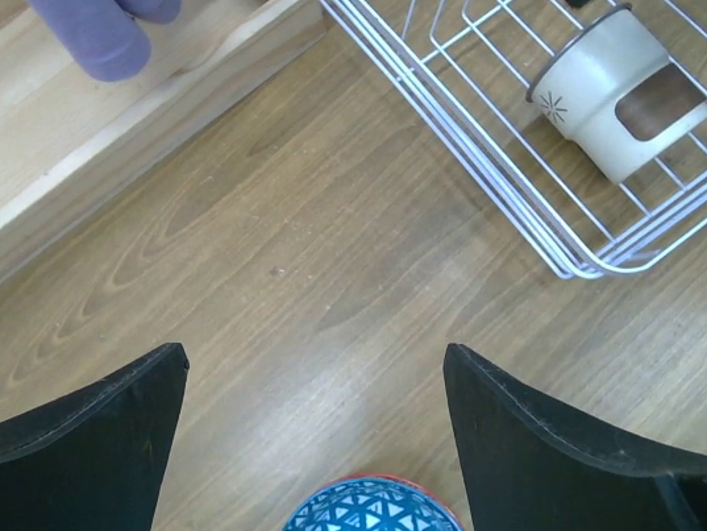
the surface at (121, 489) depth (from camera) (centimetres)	10.2
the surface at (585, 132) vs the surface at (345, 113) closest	surface at (585, 132)
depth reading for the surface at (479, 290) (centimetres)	37.8
